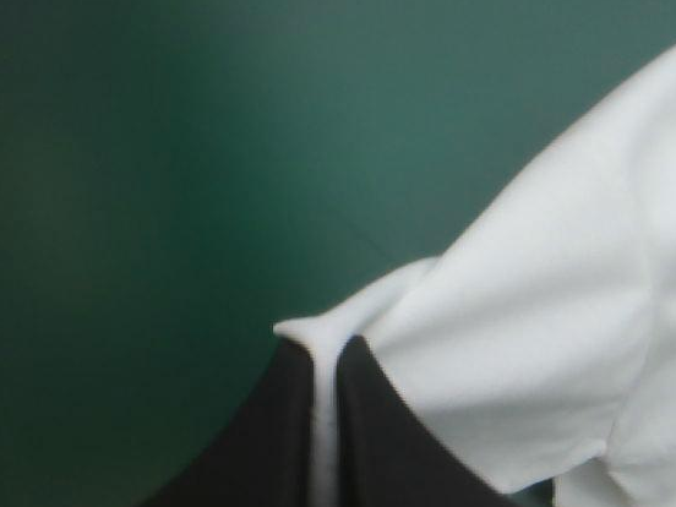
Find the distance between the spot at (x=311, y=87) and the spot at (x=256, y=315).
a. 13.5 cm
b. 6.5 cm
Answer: a.
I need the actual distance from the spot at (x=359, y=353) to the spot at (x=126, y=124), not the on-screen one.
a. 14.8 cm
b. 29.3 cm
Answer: b.
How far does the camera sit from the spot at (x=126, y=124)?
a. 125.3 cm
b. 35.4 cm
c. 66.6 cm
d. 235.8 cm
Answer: b.
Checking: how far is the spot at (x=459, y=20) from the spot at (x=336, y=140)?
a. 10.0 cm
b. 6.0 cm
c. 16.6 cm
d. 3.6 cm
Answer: a.
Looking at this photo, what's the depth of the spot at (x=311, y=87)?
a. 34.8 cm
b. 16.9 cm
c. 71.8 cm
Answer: a.
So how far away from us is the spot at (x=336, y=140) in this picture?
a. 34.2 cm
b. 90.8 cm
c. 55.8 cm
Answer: a.
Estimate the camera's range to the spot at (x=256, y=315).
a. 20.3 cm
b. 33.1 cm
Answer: b.
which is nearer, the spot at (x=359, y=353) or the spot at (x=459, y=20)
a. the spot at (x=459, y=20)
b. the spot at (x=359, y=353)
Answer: b.
